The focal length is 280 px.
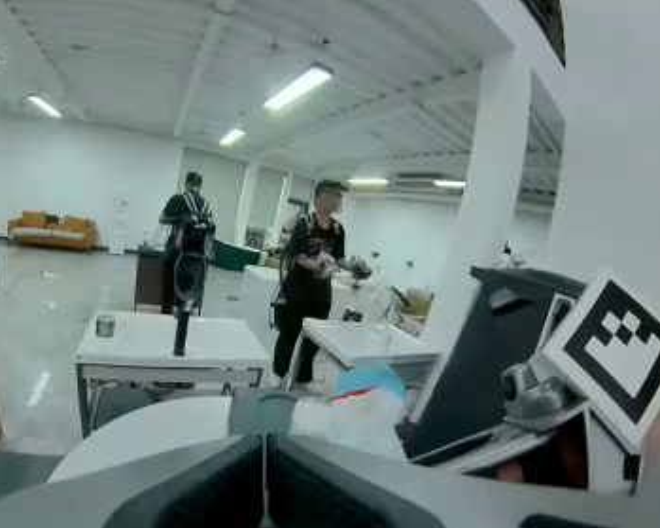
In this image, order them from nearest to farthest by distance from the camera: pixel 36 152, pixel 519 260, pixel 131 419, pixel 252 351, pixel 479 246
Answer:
pixel 131 419, pixel 252 351, pixel 519 260, pixel 479 246, pixel 36 152

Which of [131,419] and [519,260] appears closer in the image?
[131,419]

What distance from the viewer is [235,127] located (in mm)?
4462

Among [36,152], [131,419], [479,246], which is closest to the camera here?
[131,419]

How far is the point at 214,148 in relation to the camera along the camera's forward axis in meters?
5.249

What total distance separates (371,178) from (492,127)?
4.064 m

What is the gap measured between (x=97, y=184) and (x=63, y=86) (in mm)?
2088

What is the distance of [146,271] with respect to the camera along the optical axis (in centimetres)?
265.4

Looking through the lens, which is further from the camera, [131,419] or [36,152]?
[36,152]

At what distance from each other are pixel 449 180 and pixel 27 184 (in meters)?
8.018

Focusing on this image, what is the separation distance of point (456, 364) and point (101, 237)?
6202 mm

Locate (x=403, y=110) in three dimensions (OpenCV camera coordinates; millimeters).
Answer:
(861, -1700, 3094)

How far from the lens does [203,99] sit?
3813mm

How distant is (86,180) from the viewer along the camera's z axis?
14.005 ft

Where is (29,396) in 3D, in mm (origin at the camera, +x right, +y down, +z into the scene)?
(-1897, 828, 1078)

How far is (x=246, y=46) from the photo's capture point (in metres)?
2.460

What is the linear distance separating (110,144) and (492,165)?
6.129 m

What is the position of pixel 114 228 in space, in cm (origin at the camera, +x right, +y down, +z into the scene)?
(-422.7, -83.5, 469.0)

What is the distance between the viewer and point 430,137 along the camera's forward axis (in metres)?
4.066

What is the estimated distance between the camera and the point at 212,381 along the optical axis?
94.1 cm

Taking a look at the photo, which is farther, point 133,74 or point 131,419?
point 133,74

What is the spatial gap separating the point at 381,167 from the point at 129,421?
574.6 cm

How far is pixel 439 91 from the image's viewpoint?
8.617ft
